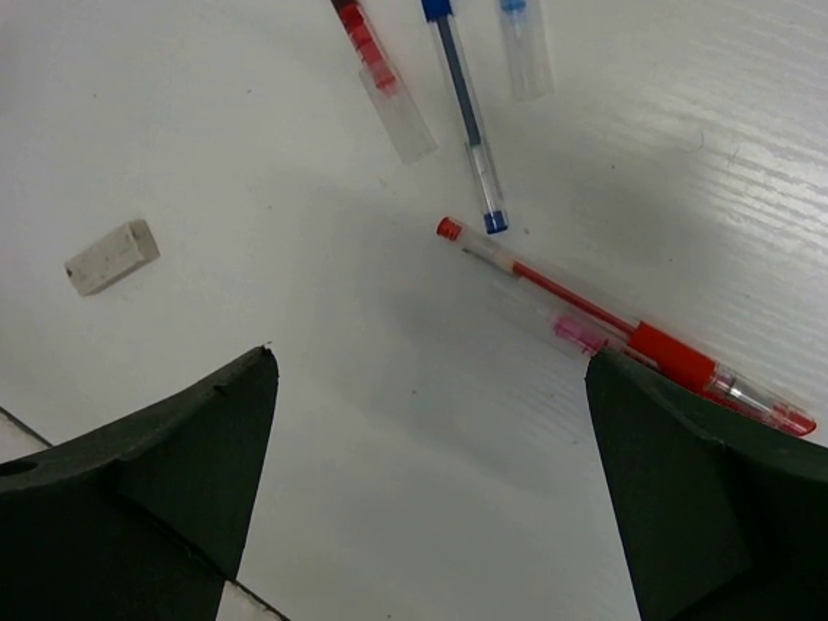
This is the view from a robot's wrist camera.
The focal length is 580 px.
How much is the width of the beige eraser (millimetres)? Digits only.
22
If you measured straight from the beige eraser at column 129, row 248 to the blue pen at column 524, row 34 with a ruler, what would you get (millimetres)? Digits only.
211
